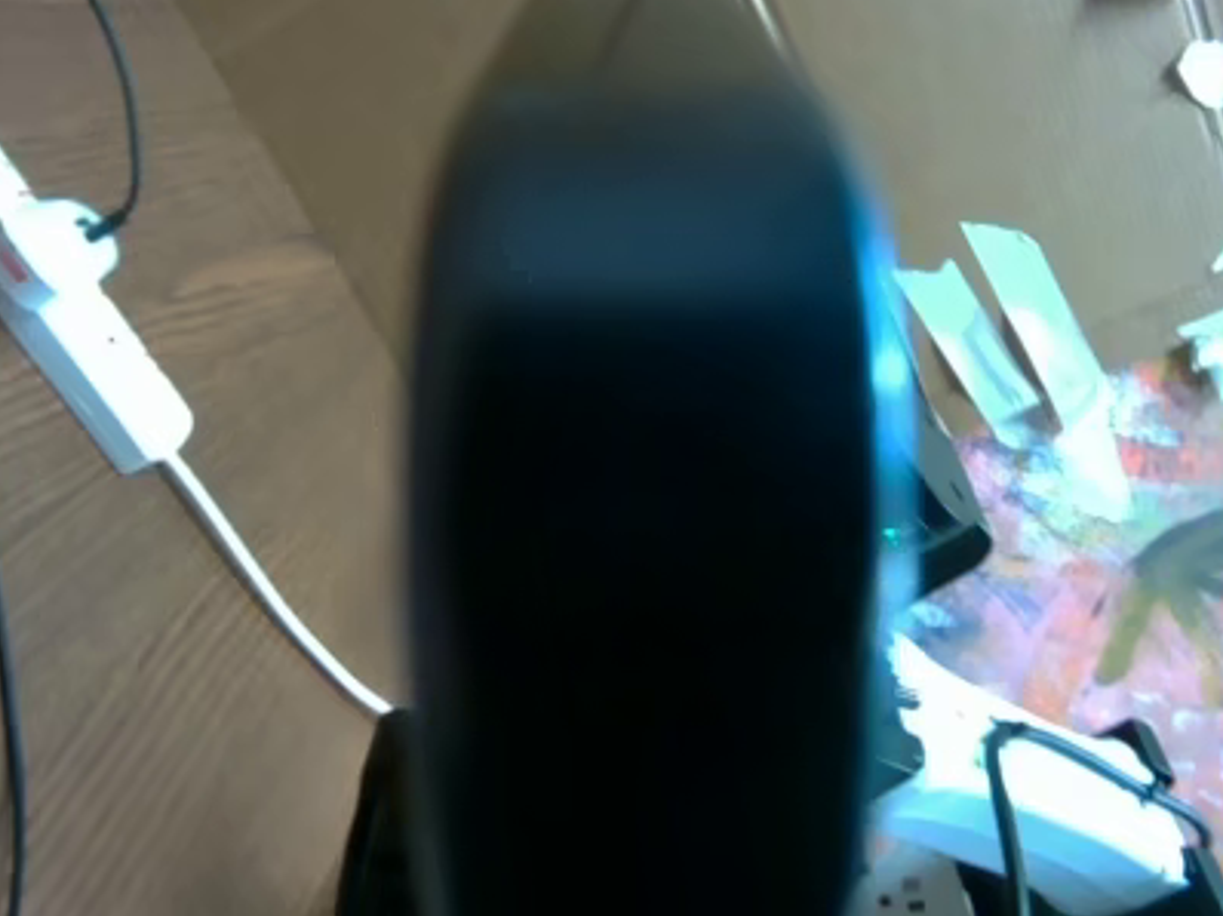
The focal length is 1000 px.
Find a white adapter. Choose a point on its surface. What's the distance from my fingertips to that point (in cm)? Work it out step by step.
Where the fingertips would meet: at (622, 847), depth ≈ 9.5 cm
White adapter: at (38, 265), depth ≈ 51.5 cm
Forward = object depth - fingertip depth = 51.5 - 9.5 = 42.0 cm
Right of the fingertips ≈ -30.8 cm
Down from the fingertips ≈ -15.2 cm
Total distance = √(forward² + right² + down²) = √(42.0² + (-30.8)² + (-15.2)²) = 54.3 cm
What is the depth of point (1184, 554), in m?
1.01
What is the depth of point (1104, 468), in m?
0.97
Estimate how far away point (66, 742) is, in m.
0.48
